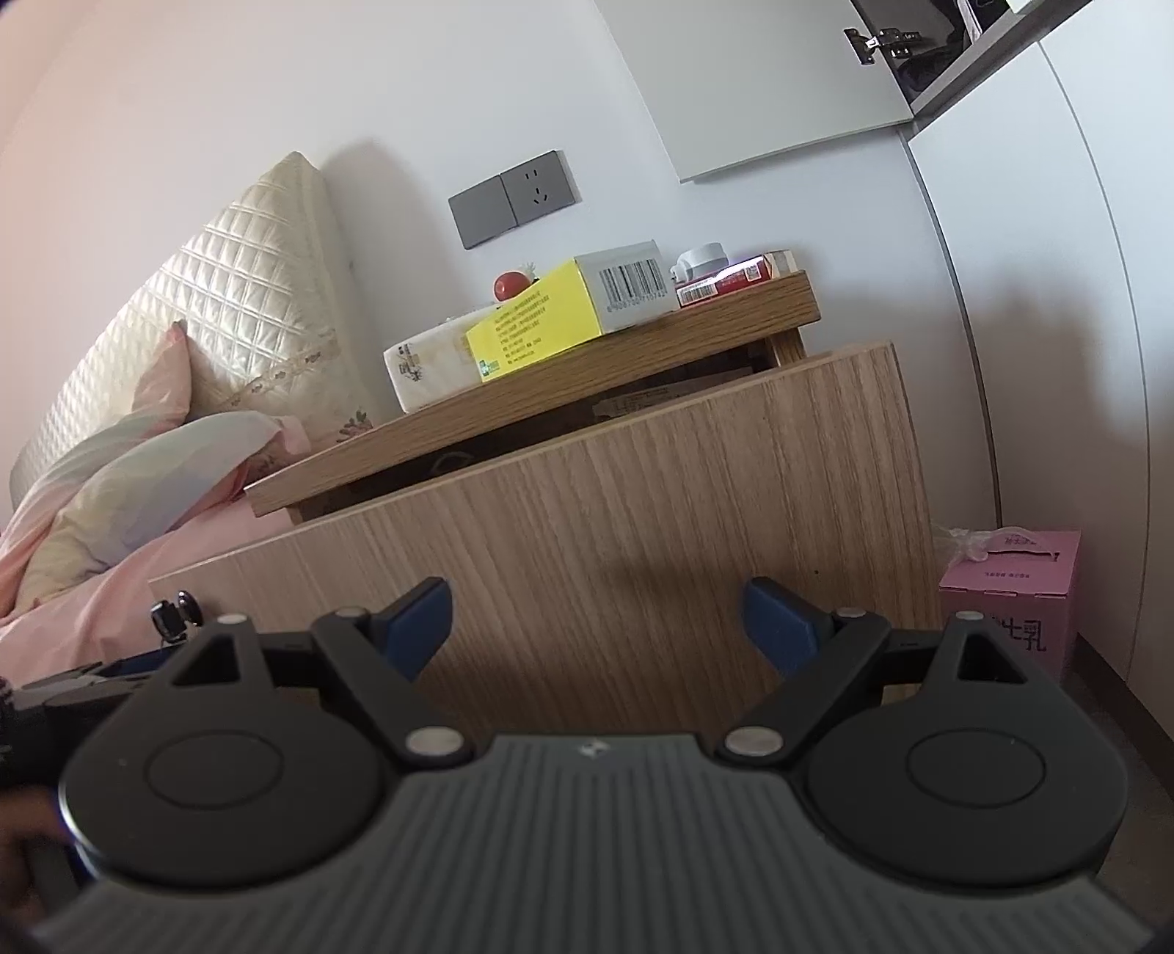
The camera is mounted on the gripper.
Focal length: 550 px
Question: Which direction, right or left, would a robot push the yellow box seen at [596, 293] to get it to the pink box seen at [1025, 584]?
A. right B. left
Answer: A

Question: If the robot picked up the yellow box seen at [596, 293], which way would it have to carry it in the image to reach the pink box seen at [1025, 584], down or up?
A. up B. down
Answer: B

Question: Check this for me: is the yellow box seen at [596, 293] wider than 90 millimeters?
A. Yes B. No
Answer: B

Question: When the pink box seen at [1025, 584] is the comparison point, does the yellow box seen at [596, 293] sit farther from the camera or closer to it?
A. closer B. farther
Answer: A

